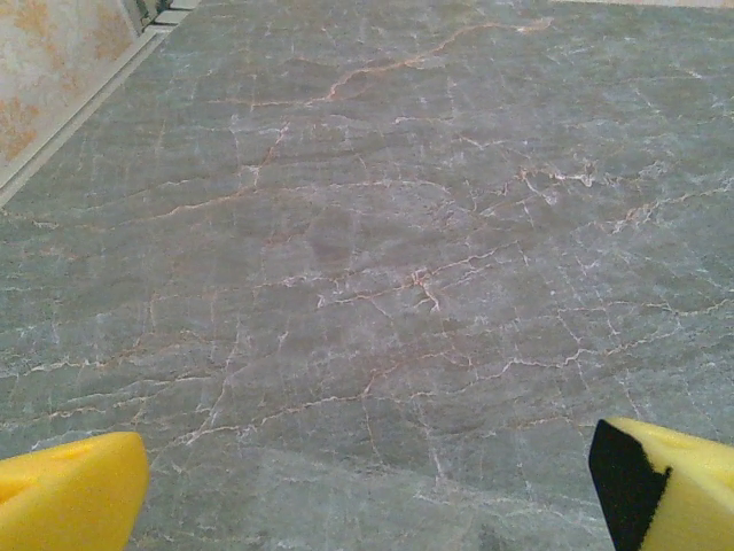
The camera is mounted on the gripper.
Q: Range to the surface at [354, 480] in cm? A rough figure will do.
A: 15 cm
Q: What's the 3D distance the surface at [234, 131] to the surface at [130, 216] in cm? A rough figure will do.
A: 8 cm
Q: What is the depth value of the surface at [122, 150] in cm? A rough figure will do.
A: 26 cm
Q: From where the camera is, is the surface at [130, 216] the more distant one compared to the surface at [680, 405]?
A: yep
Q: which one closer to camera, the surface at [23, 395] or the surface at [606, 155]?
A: the surface at [23, 395]
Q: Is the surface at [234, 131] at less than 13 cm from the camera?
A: nope
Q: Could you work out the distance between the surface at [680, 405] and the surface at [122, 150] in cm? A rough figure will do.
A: 30 cm
